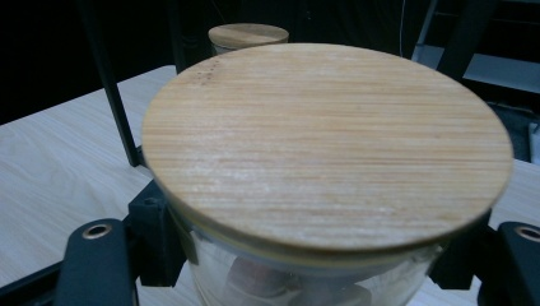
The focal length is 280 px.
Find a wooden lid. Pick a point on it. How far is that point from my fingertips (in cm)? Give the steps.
Where the fingertips would meet: pixel (291, 168), depth ≈ 11.2 cm
Wooden lid: pixel (326, 152), depth ≈ 6.0 cm
Ahead = object depth - fingertip depth = 6.0 - 11.2 = -5.2 cm
Right of the fingertips ≈ 0.4 cm
Down from the fingertips ≈ -0.7 cm
Straight-line distance = √(ahead² + right² + down²) = √((-5.2)² + 0.4² + (-0.7)²) = 5.3 cm
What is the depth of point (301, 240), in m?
0.045
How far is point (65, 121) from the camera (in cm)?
43.9
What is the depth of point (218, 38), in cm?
21.8
